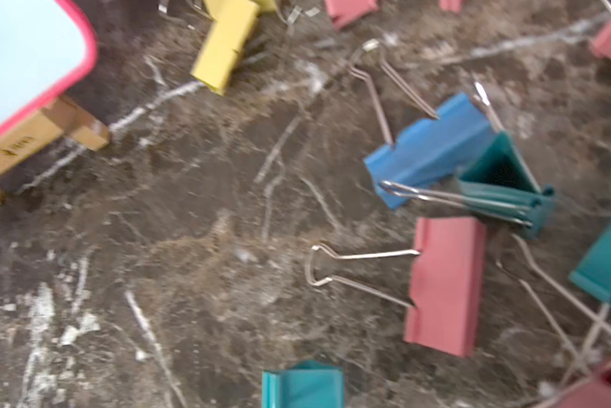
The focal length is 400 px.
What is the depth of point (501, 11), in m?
0.183
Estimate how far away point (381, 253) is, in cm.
18.8
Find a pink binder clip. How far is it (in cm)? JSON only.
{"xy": [447, 249], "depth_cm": 16.6}
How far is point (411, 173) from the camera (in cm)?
17.6
